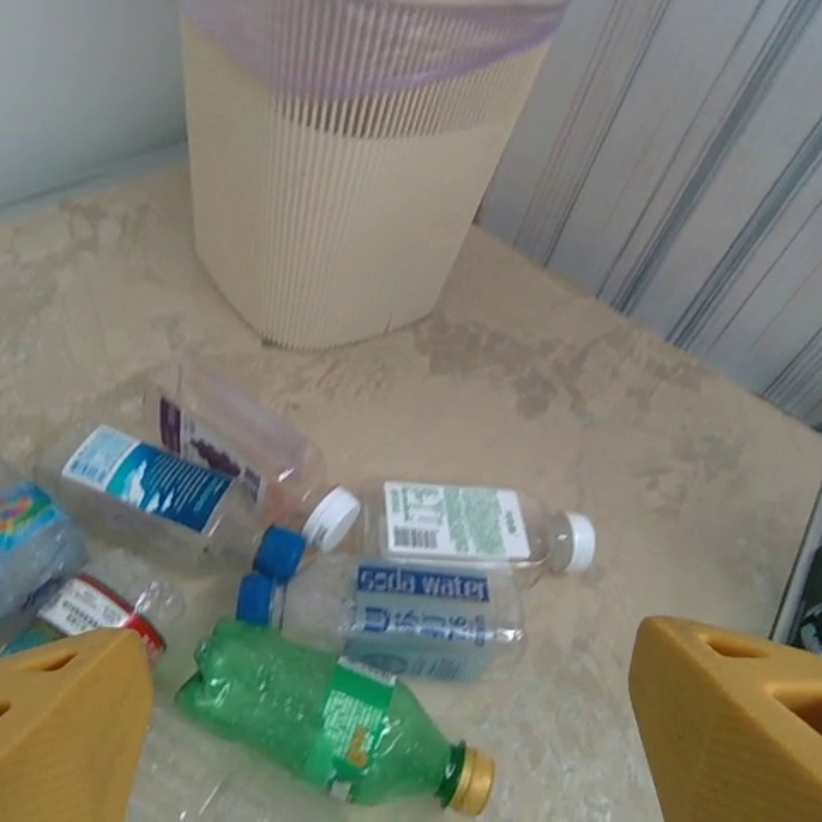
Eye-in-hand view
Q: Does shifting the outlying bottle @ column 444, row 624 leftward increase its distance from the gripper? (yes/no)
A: no
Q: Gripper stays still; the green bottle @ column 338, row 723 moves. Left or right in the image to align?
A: right
